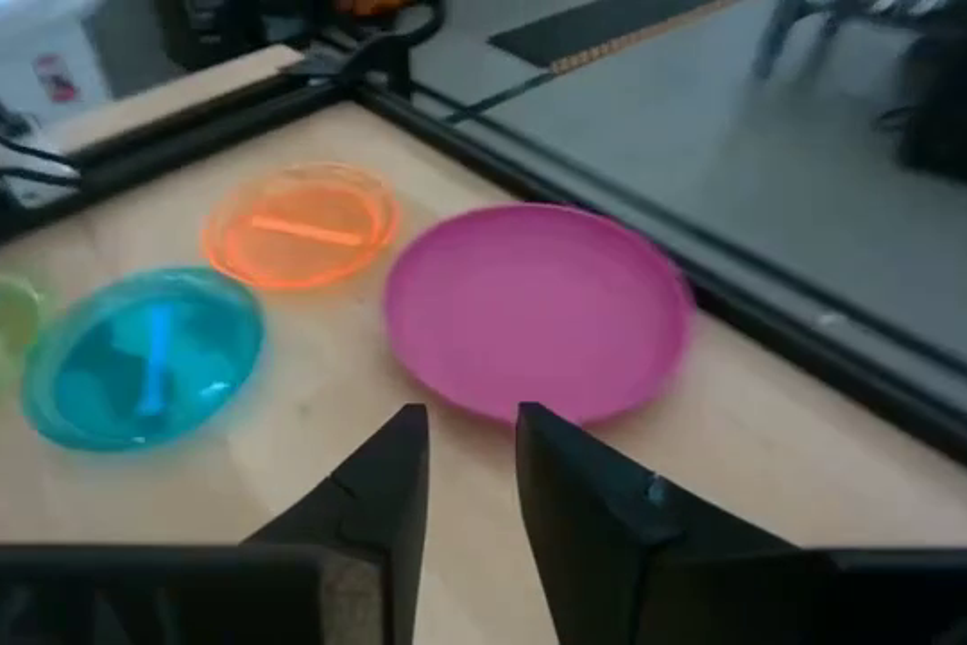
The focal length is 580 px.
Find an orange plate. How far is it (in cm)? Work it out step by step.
Location: (299, 230)
Endpoints: (209, 259), (391, 198)
Size in the image = √((391 - 209)² + (259 - 198)²) = 192 px
Real size ≈ 15.6 cm
Depth = focal length · real size / size in the image = 580 · 15.6 / 192 = 47.1 cm
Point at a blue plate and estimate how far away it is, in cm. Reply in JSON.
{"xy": [142, 361], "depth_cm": 38.6}
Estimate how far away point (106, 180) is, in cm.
51.0
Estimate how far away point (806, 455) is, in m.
0.319
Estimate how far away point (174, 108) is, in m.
0.604
